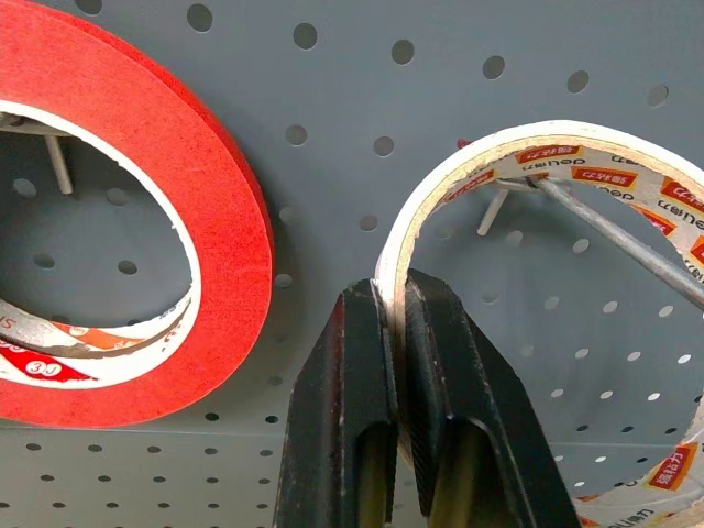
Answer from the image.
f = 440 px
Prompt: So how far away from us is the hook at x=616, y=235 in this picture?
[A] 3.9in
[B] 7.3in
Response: [A] 3.9in

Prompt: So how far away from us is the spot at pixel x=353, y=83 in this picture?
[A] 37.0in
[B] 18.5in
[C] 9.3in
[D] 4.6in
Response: [D] 4.6in

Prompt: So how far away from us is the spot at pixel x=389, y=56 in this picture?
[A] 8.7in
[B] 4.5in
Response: [B] 4.5in

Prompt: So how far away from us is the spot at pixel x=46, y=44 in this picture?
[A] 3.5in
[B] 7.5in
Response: [A] 3.5in

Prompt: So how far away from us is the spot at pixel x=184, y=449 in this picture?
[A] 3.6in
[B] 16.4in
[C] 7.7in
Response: [C] 7.7in

